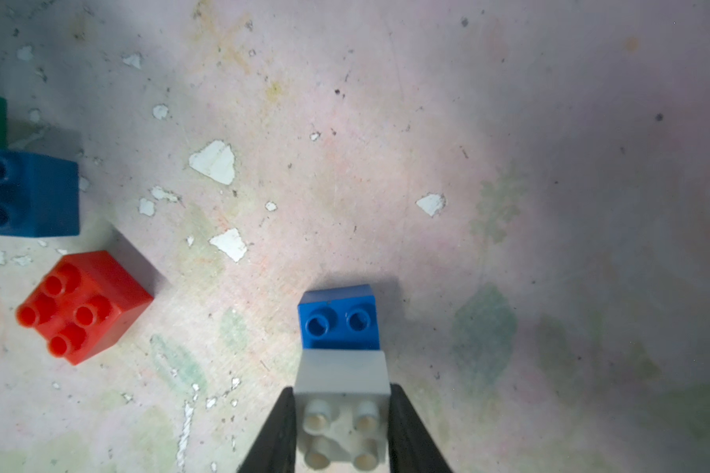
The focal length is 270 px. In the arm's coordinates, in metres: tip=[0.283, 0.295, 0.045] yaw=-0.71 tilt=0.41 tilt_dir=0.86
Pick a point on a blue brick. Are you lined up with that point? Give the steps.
Blue brick: at (337, 312)
Going straight down, the gripper lands at: (335, 395)
Offset right in the picture ≈ 0.000 m
Offset up in the picture ≈ 0.024 m
Picture right, in the arm's axes = (cos(yaw), sin(yaw)) = (cos(-0.71), sin(-0.71)) = (0.758, -0.652)
Picture up, in the arm's axes = (-sin(yaw), cos(yaw)) = (0.652, 0.758)
Move = offset right × picture right + offset up × picture up = 0.000 × (0.758, -0.652) + 0.024 × (0.652, 0.758) = (0.016, 0.018) m
Goal = tip + move = (0.283, 0.295) + (0.016, 0.018) = (0.299, 0.313) m
Distance to move = √(0.016² + 0.018²) = 0.024 m
Lined up (within 0.02 m)? 0.024 ≥ 0.02, so no
